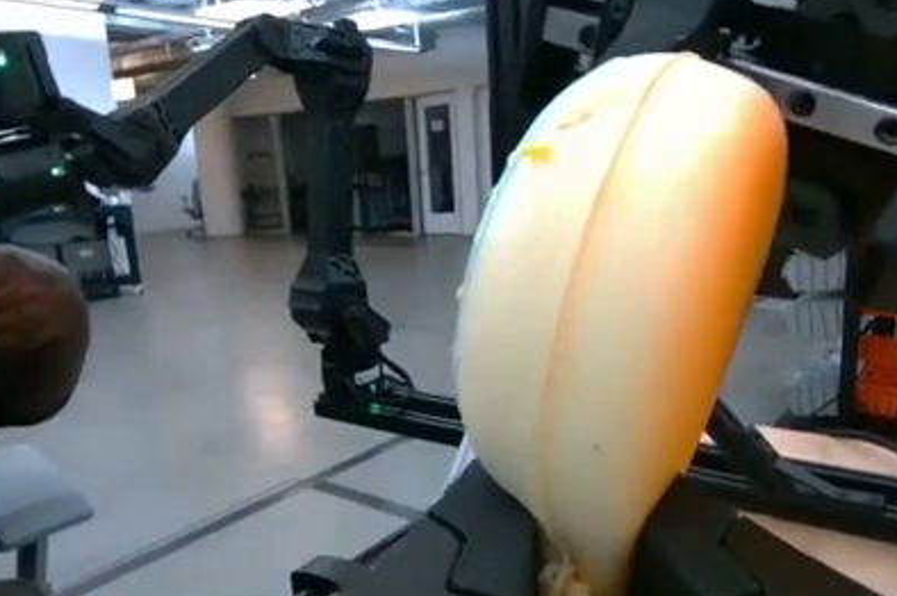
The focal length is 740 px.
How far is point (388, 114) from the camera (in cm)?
502.0
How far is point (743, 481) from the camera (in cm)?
57.3
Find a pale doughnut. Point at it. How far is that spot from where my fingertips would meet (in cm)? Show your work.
Where the fingertips would meet: pixel (554, 452), depth ≈ 10.9 cm
Pale doughnut: pixel (624, 235), depth ≈ 7.8 cm
Ahead = object depth - fingertip depth = 7.8 - 10.9 = -3.1 cm
Right of the fingertips ≈ 0.4 cm
Down from the fingertips ≈ -2.8 cm
Distance = √(ahead² + right² + down²) = √((-3.1)² + 0.4² + (-2.8)²) = 4.2 cm
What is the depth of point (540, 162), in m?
0.082
